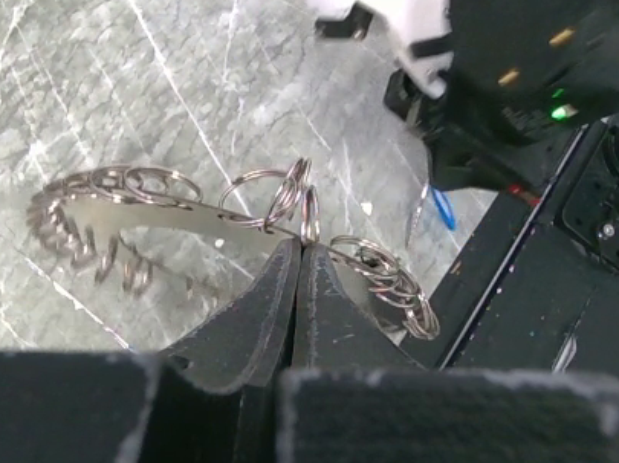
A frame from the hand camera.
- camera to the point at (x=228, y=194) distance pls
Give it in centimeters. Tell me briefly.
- The camera is separated from the point at (x=228, y=194) by 40.6 cm.
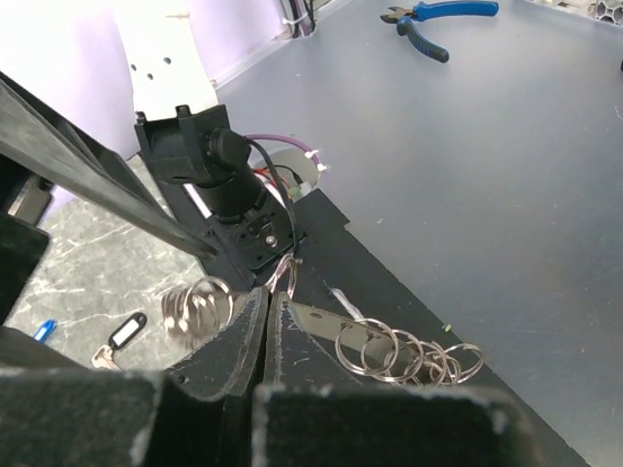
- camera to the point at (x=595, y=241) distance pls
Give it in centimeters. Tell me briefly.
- The camera is separated from the point at (x=595, y=241) by 37.5 cm.
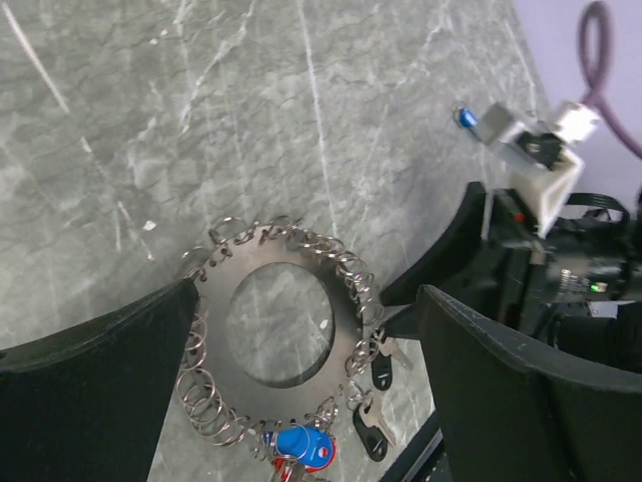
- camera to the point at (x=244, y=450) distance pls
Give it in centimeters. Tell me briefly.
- The camera is separated from the point at (x=244, y=450) by 25.2 cm.
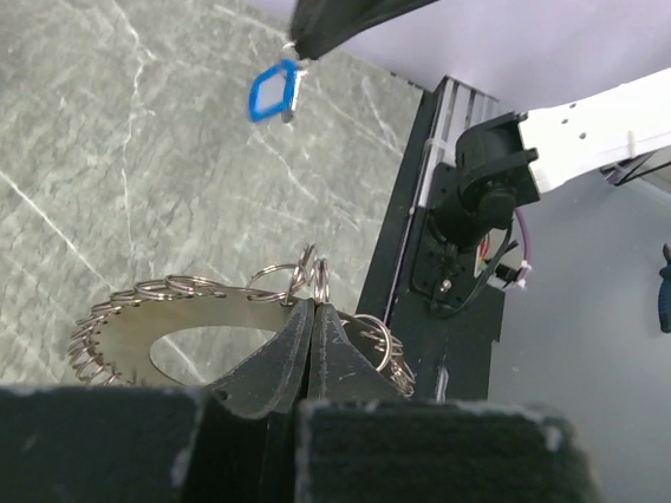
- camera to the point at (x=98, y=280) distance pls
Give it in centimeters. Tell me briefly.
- The camera is separated from the point at (x=98, y=280) by 39.0 cm.
